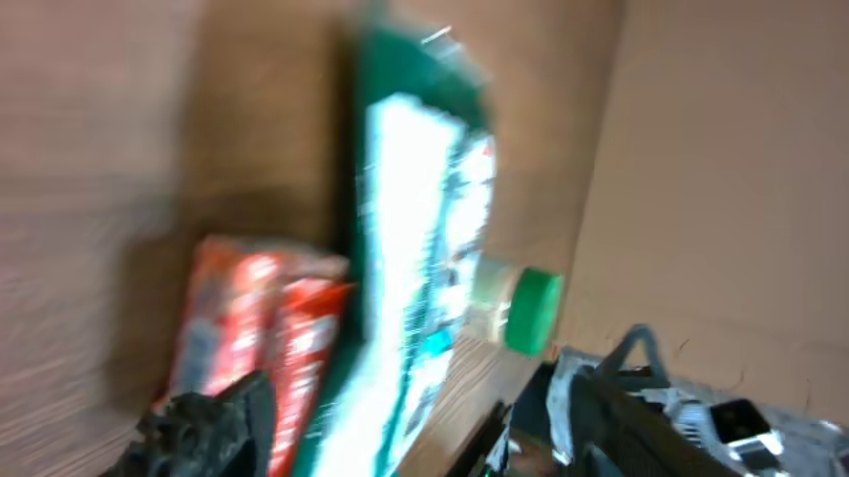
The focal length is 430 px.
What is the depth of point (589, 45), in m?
0.586
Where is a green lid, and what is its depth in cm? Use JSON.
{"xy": [535, 304], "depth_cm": 30.2}
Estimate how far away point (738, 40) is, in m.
0.688
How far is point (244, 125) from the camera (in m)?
0.160
